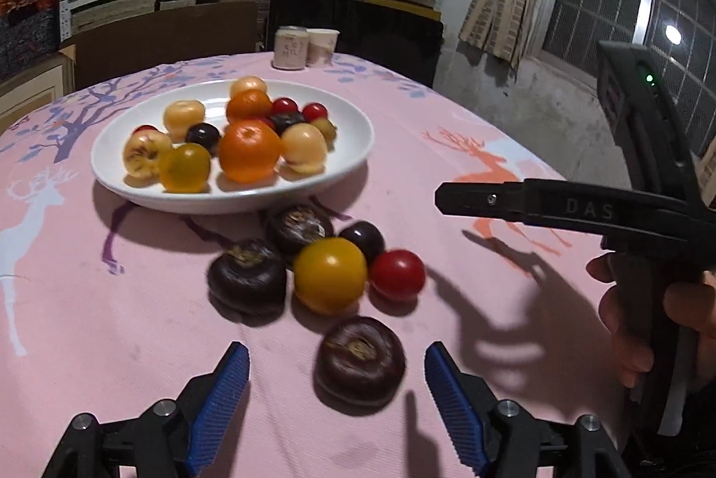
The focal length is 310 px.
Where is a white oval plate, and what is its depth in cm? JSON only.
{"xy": [222, 197], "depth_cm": 15.8}
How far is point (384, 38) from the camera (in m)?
1.220
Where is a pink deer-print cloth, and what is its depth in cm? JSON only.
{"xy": [76, 302], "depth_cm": 13.4}
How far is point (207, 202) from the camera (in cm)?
16.0
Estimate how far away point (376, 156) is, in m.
0.290
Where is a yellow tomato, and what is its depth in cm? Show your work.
Position in the image: (330, 273)
Edge pixels: (330, 238), (330, 315)
Span in pixels = 315 − 238 = 77 px
True span ≈ 3.7 cm
Depth = focal length × true span ÷ span in pixels = 310 × 3.7 ÷ 77 = 14.9 cm
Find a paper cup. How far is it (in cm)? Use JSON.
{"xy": [322, 41], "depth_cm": 48.7}
